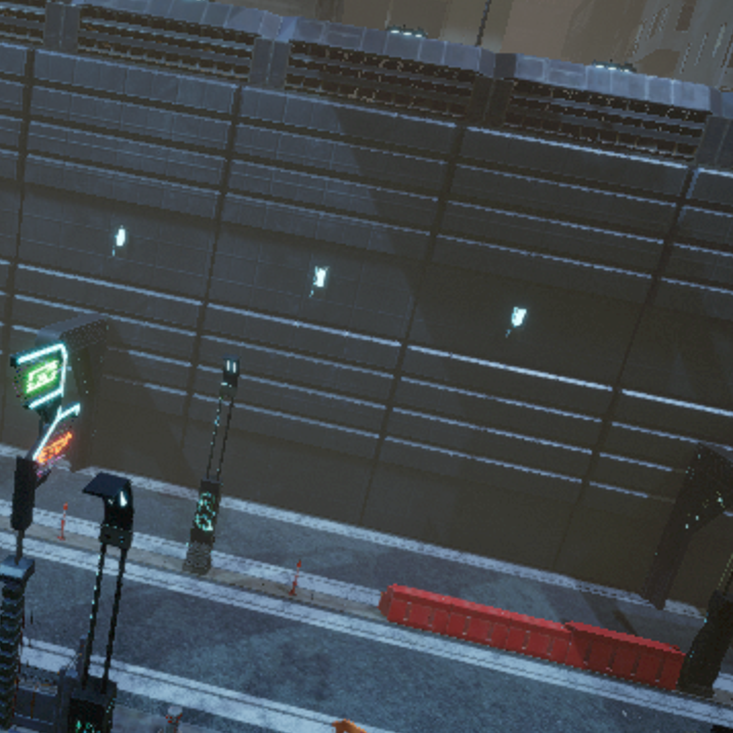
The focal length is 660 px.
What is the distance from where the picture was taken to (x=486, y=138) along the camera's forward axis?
60.4 feet

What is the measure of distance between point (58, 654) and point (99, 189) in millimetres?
12735

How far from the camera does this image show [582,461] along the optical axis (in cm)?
2021

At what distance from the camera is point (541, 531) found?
20.8 m

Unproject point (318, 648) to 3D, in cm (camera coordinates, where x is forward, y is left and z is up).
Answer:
(1398, 111, -614)

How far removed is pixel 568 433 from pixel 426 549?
17.5ft

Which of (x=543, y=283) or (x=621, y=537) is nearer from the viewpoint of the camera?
(x=543, y=283)

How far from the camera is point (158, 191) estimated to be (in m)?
18.3

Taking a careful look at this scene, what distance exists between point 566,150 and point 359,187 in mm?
5385

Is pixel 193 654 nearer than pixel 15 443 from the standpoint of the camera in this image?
Yes

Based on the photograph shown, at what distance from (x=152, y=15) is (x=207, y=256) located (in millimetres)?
6708

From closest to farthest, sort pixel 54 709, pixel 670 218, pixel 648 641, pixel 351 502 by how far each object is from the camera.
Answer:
1. pixel 54 709
2. pixel 648 641
3. pixel 670 218
4. pixel 351 502

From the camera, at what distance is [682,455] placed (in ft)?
66.5

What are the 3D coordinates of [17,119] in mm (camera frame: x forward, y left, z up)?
(17792, 10069, 7099)

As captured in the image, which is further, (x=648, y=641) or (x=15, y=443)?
(x=15, y=443)

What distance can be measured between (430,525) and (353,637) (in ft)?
21.3

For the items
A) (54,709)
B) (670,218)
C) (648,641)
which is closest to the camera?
(54,709)

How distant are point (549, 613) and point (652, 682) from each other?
2.87m

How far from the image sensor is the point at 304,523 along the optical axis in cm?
1985

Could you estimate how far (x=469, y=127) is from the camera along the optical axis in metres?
18.4

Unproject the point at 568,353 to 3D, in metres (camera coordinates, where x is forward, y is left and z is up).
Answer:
(19.80, -5.49, 0.31)

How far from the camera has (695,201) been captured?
1897 cm

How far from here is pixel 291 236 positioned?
18745 mm
